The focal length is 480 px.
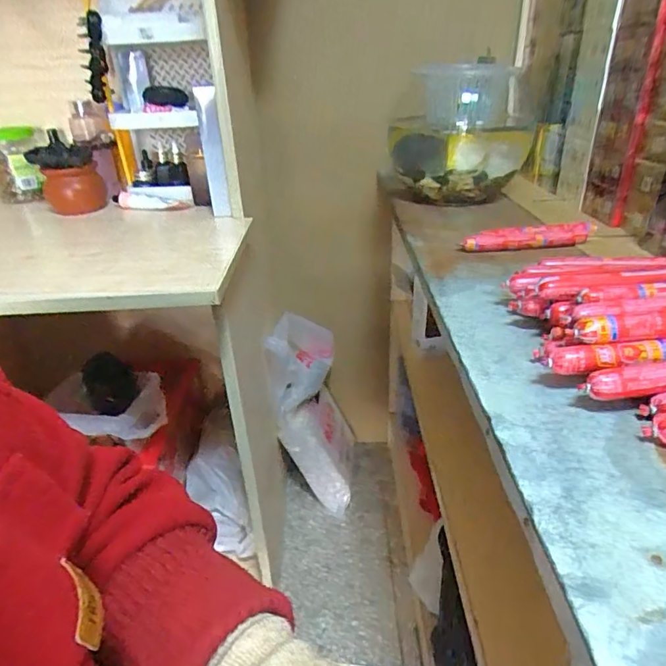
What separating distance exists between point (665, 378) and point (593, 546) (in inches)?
5.27

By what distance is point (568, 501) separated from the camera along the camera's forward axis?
0.259 meters

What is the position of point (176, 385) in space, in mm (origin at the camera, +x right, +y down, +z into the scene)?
(-424, 142, 1307)

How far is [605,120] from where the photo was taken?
721 millimetres

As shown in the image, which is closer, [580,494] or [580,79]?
[580,494]

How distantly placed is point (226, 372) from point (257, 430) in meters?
0.388

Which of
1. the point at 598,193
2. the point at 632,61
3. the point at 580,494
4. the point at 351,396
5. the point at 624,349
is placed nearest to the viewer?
the point at 580,494

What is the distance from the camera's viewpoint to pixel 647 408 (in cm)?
31.2

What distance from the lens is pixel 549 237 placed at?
0.611 m

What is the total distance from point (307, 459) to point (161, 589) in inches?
35.43

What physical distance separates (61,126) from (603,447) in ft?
3.425

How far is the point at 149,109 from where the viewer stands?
86.0cm

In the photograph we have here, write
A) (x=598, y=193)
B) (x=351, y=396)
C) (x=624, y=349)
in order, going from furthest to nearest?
1. (x=351, y=396)
2. (x=598, y=193)
3. (x=624, y=349)

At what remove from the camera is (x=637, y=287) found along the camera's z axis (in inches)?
14.55

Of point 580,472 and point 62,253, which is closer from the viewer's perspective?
point 580,472

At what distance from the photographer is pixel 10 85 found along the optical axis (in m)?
0.909

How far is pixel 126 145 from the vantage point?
3.010 feet

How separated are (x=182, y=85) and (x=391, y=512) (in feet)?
3.570

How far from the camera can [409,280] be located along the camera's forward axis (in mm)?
1017

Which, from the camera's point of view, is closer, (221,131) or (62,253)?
(221,131)

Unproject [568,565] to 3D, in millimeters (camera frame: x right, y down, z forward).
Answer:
(111, 109, 226)

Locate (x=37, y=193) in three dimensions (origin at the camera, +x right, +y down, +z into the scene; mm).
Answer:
(-589, -277, 960)

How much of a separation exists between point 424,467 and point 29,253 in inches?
37.32
